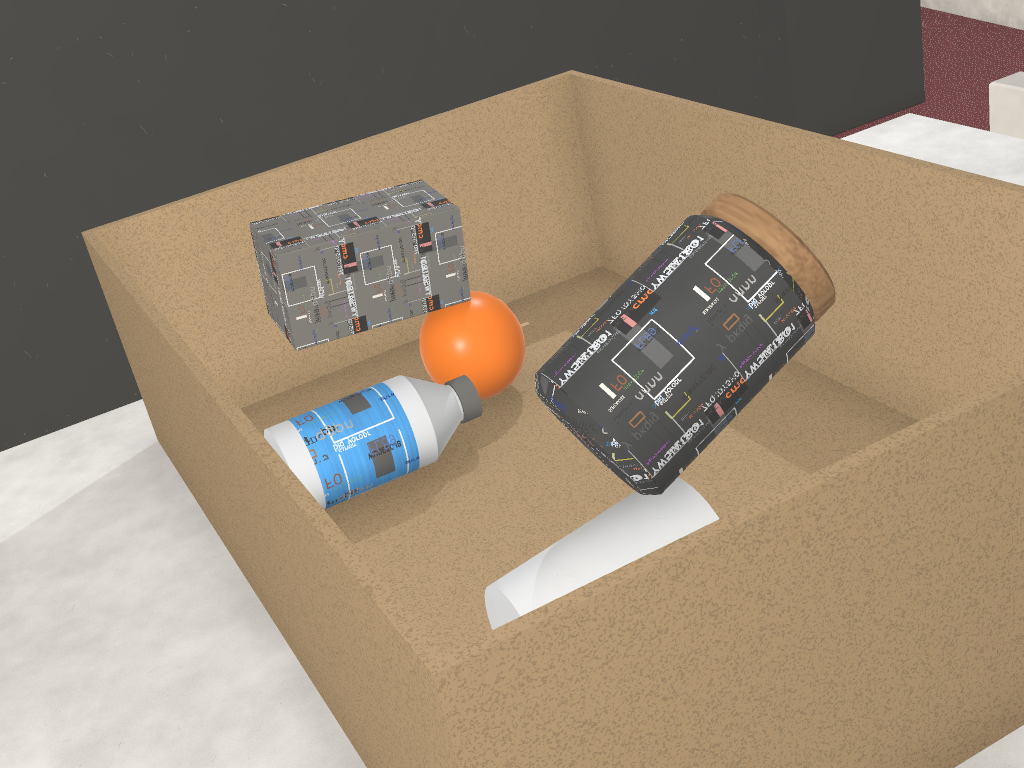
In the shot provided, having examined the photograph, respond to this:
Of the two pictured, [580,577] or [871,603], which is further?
[580,577]

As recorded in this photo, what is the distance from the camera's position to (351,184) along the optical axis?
974 mm

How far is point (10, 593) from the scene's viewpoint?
82.5 cm

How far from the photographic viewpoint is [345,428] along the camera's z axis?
810 millimetres

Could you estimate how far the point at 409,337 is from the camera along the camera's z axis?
3.412ft

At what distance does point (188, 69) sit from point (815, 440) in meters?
0.70

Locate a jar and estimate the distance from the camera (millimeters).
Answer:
[687,341], 579 millimeters

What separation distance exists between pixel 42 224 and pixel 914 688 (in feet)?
3.00

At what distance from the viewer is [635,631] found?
1.442 feet

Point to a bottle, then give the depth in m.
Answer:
[373, 435], 0.813 m

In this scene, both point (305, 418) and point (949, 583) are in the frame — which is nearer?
point (949, 583)

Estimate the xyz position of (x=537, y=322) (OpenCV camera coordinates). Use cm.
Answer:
(2.0, -4.9, 102.7)

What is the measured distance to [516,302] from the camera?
3.510ft

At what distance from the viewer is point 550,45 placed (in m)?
1.33

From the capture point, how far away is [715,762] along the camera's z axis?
1.576ft

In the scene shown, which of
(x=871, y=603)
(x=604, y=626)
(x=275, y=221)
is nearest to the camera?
(x=604, y=626)

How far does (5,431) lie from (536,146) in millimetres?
578

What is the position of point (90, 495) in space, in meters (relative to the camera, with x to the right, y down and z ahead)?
(-0.300, 0.079, 0.921)

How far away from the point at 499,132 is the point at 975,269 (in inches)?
17.03
